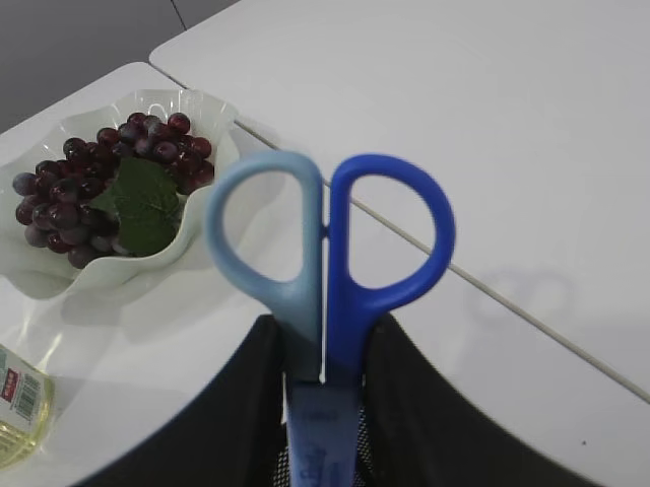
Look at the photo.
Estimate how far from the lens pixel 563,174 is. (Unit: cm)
about 34.2 cm
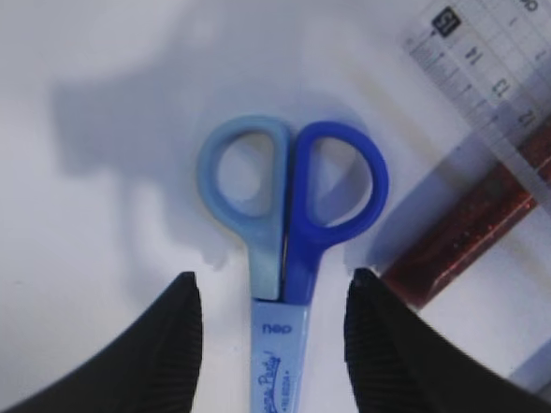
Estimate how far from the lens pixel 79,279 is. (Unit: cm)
about 15.2 cm
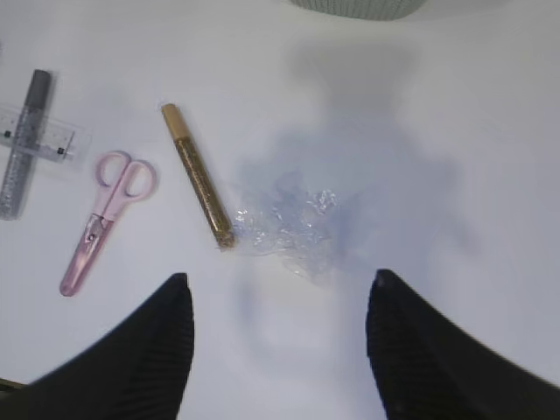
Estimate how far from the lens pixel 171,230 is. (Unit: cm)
about 34.9 cm
